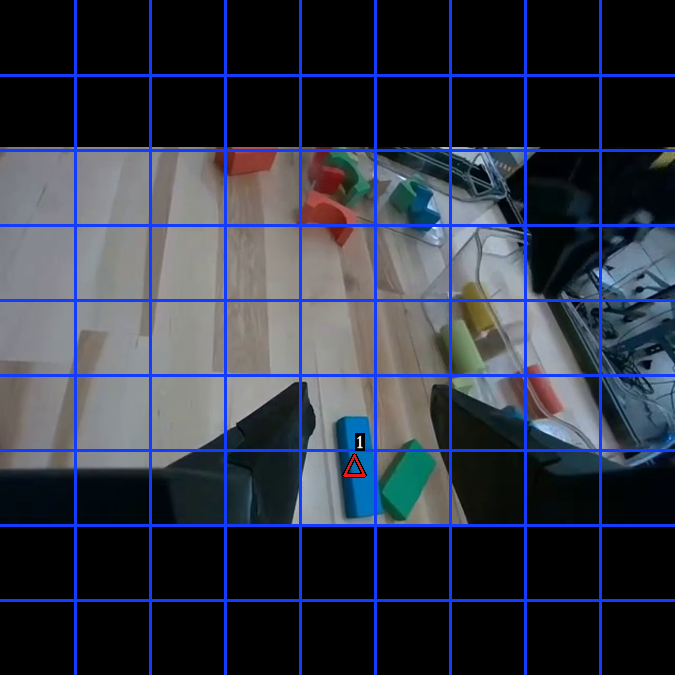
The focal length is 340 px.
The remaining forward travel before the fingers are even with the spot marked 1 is 11.5 cm.
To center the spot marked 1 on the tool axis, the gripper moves 0.1 cm left and 12.7 cm down.
